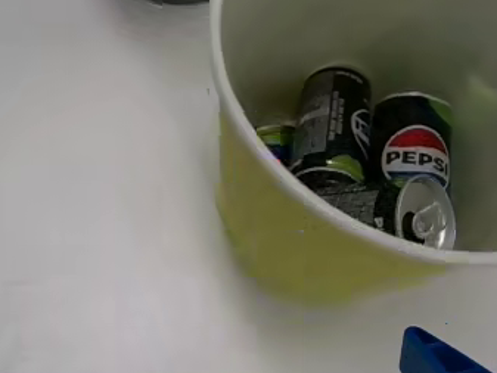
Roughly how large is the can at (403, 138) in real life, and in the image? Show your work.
True span ≈ 4.9 cm
Edge pixels: (372, 136), (450, 141)
Apparent span = √((450 - 372)² + (141 - 136)²) = 78 px
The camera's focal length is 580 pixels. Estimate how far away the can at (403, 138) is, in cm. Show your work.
Depth = focal length · true span / apparent span = 580 · 4.9 / 78 = 36.4 cm
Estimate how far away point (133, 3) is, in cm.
53.4
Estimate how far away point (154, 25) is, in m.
0.526
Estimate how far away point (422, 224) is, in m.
0.340
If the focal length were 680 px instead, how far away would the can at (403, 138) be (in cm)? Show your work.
Depth = focal length · true span / apparent span = 680 · 4.9 / 78 = 42.7 cm
